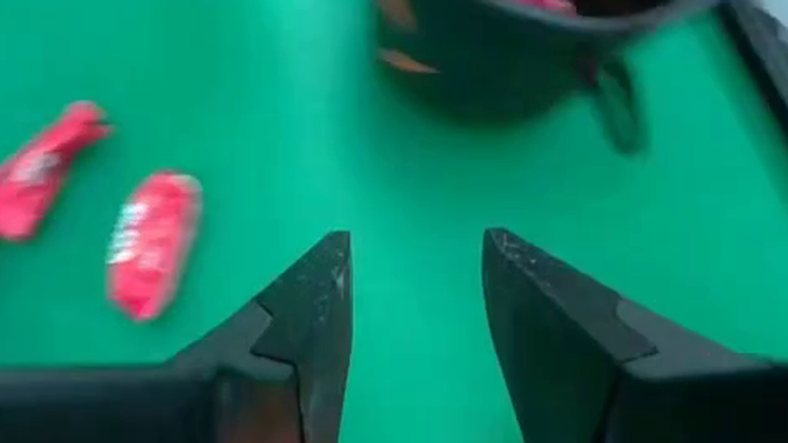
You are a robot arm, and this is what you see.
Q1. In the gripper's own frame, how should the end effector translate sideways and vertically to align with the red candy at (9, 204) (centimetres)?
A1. Move the gripper 19.9 centimetres to the left and 6.2 centimetres down.

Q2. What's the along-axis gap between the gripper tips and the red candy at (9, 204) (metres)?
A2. 0.167 metres in the pointing direction.

